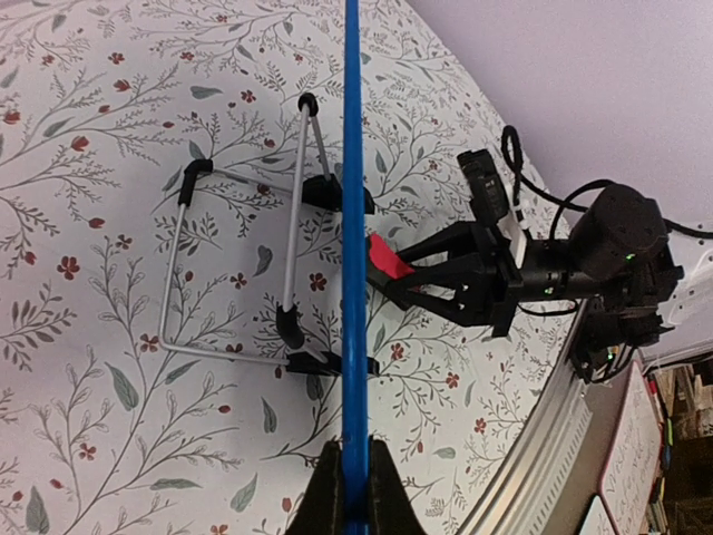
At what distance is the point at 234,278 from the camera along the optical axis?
27.9cm

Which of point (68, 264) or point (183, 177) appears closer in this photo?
point (68, 264)

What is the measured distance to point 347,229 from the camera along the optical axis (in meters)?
0.099

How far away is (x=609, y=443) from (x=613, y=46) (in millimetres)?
688

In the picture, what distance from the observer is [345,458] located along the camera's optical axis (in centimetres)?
7.5

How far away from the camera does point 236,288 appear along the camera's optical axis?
276mm

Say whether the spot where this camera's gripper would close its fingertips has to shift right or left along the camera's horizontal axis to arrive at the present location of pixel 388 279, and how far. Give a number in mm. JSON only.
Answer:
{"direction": "right", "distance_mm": 28}

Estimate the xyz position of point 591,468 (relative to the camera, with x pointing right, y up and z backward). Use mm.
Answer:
(363, -314, -442)

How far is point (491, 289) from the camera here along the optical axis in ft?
0.934

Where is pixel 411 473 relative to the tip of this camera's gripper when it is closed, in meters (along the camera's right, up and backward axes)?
(0.051, -0.132, -0.201)

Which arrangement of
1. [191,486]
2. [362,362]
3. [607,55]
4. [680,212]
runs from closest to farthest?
[362,362] < [191,486] < [607,55] < [680,212]

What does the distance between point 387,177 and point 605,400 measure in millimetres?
525

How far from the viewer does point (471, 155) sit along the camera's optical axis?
0.832ft

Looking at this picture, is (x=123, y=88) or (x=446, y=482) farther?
(x=446, y=482)

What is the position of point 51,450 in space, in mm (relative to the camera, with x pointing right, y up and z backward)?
(-189, -118, -166)

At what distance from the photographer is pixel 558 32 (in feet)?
1.772

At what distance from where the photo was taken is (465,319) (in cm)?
30.7

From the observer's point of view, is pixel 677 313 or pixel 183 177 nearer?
pixel 183 177

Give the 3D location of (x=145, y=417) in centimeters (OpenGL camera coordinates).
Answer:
(-13.6, -10.1, -20.9)

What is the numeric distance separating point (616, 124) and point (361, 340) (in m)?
0.721

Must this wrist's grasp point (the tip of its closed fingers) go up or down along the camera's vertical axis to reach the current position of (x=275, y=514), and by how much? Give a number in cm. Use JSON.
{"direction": "down", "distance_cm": 12.8}

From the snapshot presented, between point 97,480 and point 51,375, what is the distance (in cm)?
7.4

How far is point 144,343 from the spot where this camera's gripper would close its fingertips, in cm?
19.3

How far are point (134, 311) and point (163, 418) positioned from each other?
0.075 meters

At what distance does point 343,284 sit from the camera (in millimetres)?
92

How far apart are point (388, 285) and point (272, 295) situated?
3.65 inches

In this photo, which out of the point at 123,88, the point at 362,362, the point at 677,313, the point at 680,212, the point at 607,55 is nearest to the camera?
the point at 362,362
